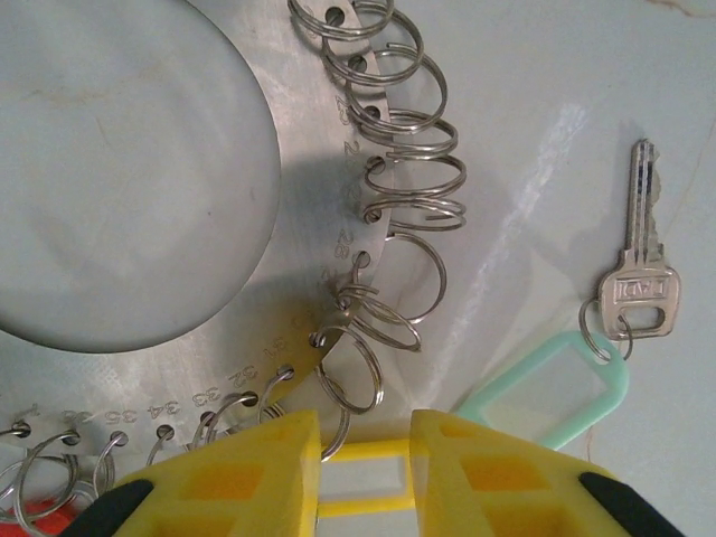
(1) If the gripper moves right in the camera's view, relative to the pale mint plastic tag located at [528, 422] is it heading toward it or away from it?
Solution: toward it
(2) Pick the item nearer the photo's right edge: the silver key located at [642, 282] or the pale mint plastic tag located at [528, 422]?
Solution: the silver key
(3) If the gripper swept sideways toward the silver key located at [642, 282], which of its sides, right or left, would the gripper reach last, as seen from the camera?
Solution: right
